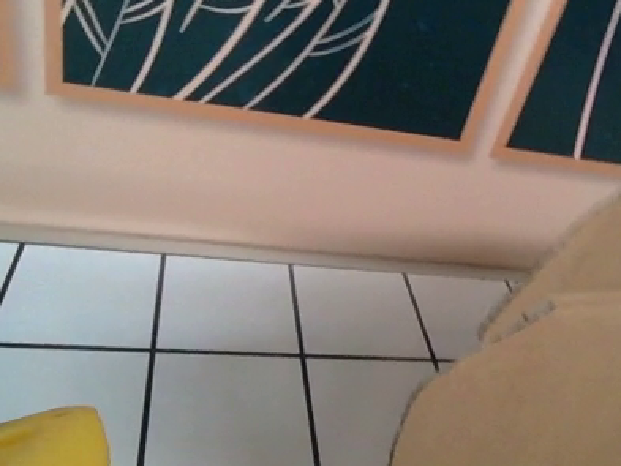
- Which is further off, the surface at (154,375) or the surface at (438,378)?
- For the surface at (154,375) versus the surface at (438,378), the deeper object is the surface at (154,375).
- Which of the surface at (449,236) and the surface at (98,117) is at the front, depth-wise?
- In this photo, of the surface at (449,236) and the surface at (98,117), the one closer to the camera is the surface at (98,117).
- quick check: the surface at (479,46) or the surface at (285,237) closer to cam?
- Looking at the surface at (479,46) and the surface at (285,237), the camera sits closer to the surface at (479,46).
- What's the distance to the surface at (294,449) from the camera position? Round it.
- Along the camera's viewing axis, the surface at (294,449) is 38 centimeters out.
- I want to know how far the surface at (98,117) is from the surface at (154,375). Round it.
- The Euclidean distance from the surface at (98,117) to the surface at (154,375) measures 19 centimeters.
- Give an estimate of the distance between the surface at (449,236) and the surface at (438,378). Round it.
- The Euclidean distance from the surface at (449,236) to the surface at (438,378) measures 39 centimeters.
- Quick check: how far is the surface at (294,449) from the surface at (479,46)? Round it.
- A string stretched from the surface at (294,449) to the surface at (479,46) would measure 32 centimeters.
